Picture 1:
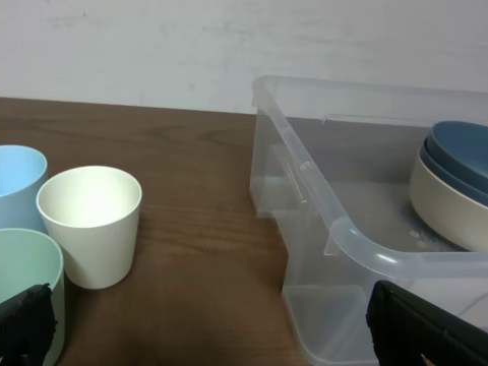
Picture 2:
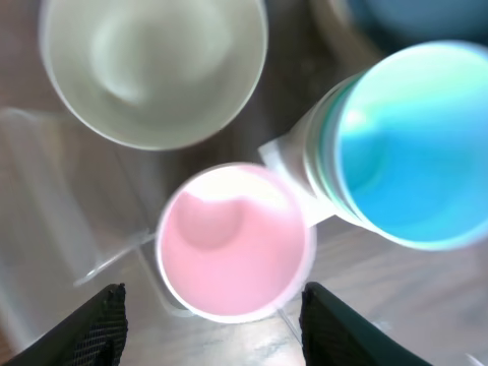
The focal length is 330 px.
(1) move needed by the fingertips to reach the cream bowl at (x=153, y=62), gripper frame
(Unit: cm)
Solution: Left 3.5 cm / up 4.7 cm / forward 16.5 cm.
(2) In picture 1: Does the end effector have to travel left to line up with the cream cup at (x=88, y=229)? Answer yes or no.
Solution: Yes.
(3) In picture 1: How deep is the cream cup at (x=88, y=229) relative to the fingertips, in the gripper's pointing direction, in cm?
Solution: Roughly 12.0 cm.
